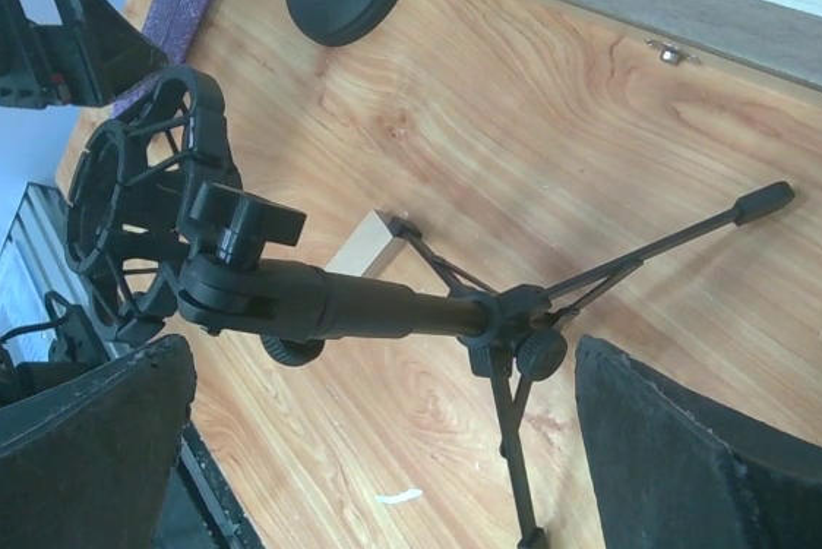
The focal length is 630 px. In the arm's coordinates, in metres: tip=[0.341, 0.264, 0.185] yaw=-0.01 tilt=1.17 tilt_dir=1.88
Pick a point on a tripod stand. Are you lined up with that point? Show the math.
Tripod stand: pixel (281, 300)
Going straight down, the gripper lands at: (620, 371)
Offset right in the picture ≈ -0.025 m
Offset up in the picture ≈ 0.014 m
Picture right, in the arm's axes = (cos(yaw), sin(yaw)) = (cos(-0.01), sin(-0.01)) = (1.000, -0.010)
Picture up, in the arm's axes = (-sin(yaw), cos(yaw)) = (0.010, 1.000)
Move = offset right · picture right + offset up · picture up = -0.025 · (1.000, -0.010) + 0.014 · (0.010, 1.000) = (-0.025, 0.014) m
New position = tip + move = (0.341, 0.264) + (-0.025, 0.014) = (0.316, 0.278) m
Length of the move = √((-0.025)² + 0.014²) = 0.029 m
Lined up (within 0.02 m)? 0.029 ≥ 0.02, so no
